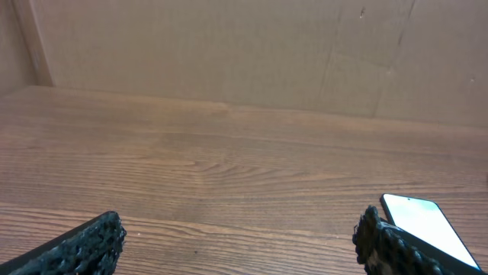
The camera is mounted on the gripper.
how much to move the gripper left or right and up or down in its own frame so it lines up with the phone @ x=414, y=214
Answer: It's 0.23 m to the right and 0.16 m down.
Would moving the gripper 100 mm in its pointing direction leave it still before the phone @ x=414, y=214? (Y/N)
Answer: Y
